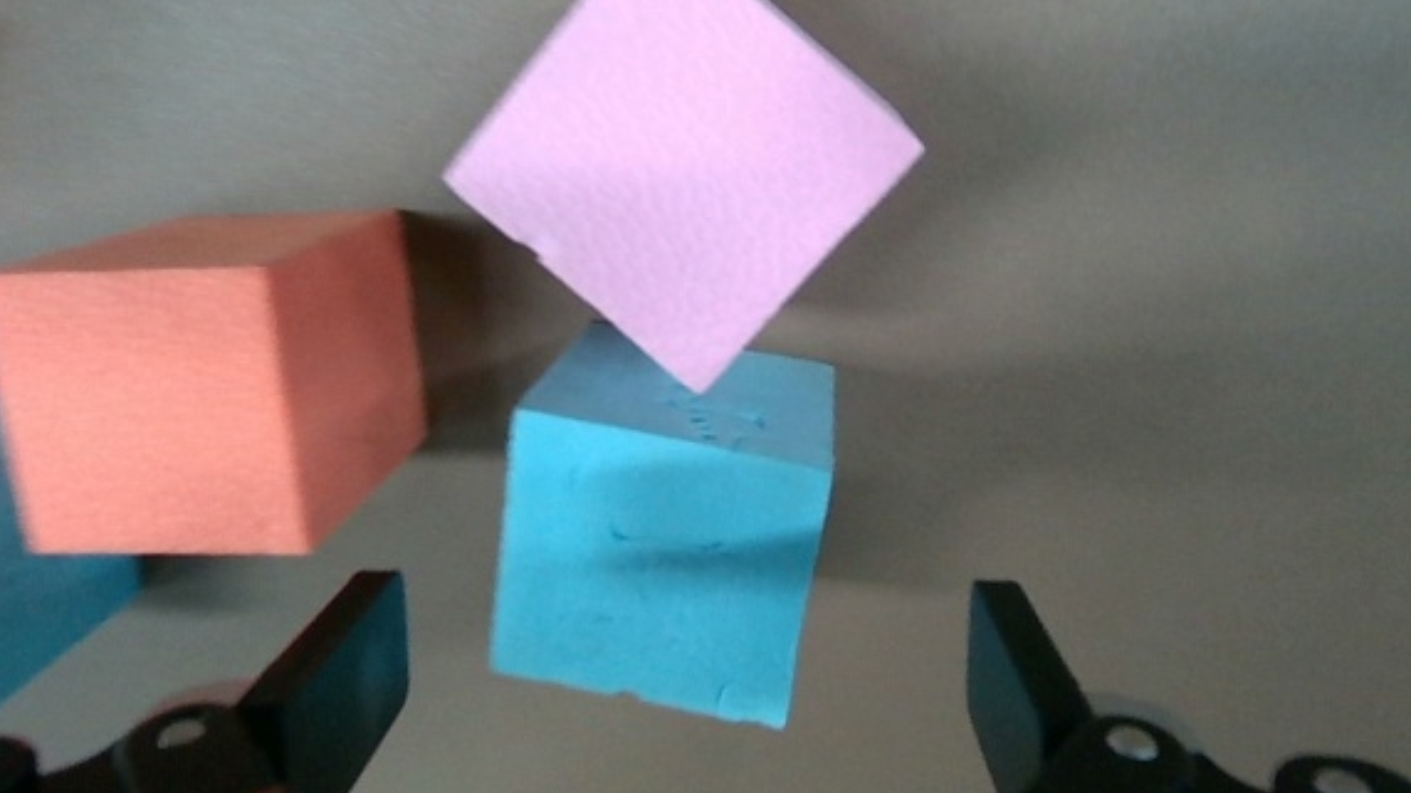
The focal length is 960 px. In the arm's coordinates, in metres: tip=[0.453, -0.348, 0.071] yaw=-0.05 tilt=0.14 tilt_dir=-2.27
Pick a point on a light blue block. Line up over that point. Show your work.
Light blue block: at (668, 510)
Where the gripper would land: (705, 567)
Error right in the picture ≈ -0.007 m
Error up in the picture ≈ 0.012 m
Picture right, in the arm's axes = (cos(yaw), sin(yaw)) = (cos(-0.05), sin(-0.05)) = (0.999, -0.050)
Picture up, in the arm's axes = (-sin(yaw), cos(yaw)) = (0.050, 0.999)
Move = error right · picture right + error up · picture up = -0.007 · (0.999, -0.050) + 0.012 · (0.050, 0.999) = (-0.006, 0.012) m
New position = tip + move = (0.453, -0.348) + (-0.006, 0.012) = (0.447, -0.336) m
Distance to move = √((-0.006)² + 0.012²) = 0.013 m
Lined up to begin with (within 0.02 m)? 0.013 < 0.02, so yes
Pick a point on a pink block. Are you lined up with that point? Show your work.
Pink block: at (683, 151)
Where the gripper would land: (705, 567)
Error right in the picture ≈ -0.001 m
Error up in the picture ≈ 0.080 m
Picture right, in the arm's axes = (cos(yaw), sin(yaw)) = (cos(-0.05), sin(-0.05)) = (0.999, -0.050)
Picture up, in the arm's axes = (-sin(yaw), cos(yaw)) = (0.050, 0.999)
Move = error right · picture right + error up · picture up = -0.001 · (0.999, -0.050) + 0.080 · (0.050, 0.999) = (0.003, 0.080) m
New position = tip + move = (0.453, -0.348) + (0.003, 0.080) = (0.456, -0.268) m
Distance to move = √(0.003² + 0.080²) = 0.080 m
Lined up (within 0.02 m)? 0.080 ≥ 0.02, so no
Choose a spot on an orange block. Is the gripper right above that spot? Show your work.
Orange block: at (206, 381)
Where the gripper would land: (705, 567)
Error right in the picture ≈ -0.094 m
Error up in the picture ≈ 0.037 m
Picture right, in the arm's axes = (cos(yaw), sin(yaw)) = (cos(-0.05), sin(-0.05)) = (0.999, -0.050)
Picture up, in the arm's axes = (-sin(yaw), cos(yaw)) = (0.050, 0.999)
Move = error right · picture right + error up · picture up = -0.094 · (0.999, -0.050) + 0.037 · (0.050, 0.999) = (-0.092, 0.042) m
New position = tip + move = (0.453, -0.348) + (-0.092, 0.042) = (0.361, -0.306) m
Distance to move = √((-0.092)² + 0.042²) = 0.101 m
Lined up (within 0.02 m)? 0.101 ≥ 0.02, so no
